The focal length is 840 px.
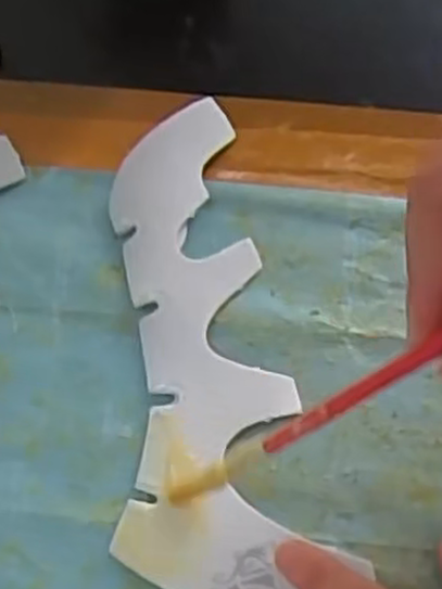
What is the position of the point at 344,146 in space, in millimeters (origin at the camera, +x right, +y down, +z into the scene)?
(51, -60, 354)

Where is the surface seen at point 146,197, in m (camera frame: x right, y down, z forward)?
(-0.030, -0.038, 0.338)

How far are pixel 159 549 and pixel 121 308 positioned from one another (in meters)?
0.09

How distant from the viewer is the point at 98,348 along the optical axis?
12.62 inches

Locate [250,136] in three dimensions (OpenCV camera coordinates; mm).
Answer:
(12, -65, 356)

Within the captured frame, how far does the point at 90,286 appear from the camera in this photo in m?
0.33

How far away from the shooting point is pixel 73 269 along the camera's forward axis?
335 millimetres

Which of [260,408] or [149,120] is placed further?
[149,120]

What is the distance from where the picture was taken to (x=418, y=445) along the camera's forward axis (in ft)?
0.99

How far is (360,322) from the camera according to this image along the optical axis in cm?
32.3

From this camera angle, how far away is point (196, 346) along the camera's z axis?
0.32 m

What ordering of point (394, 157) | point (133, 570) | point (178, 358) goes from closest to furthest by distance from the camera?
point (133, 570)
point (178, 358)
point (394, 157)

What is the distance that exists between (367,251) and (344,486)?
3.77 inches

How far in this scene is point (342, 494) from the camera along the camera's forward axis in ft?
0.97

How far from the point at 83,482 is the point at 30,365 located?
5.1 cm

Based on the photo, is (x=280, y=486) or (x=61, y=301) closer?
(x=280, y=486)

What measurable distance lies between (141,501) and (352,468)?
77 mm

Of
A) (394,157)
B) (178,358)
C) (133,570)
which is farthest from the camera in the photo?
(394,157)

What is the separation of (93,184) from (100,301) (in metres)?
0.05

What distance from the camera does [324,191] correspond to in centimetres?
34.5

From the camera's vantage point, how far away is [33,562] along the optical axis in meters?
0.29

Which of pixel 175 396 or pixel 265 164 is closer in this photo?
pixel 175 396

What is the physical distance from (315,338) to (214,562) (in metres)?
0.09
